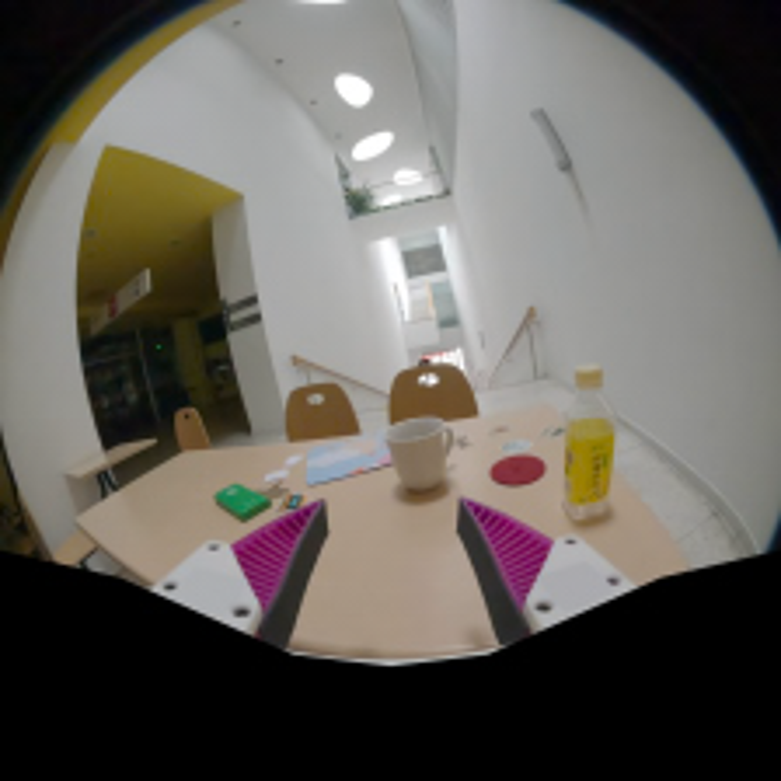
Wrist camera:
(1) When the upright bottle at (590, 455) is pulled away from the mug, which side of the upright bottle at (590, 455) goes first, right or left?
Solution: right
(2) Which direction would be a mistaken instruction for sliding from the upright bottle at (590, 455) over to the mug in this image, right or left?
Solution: right
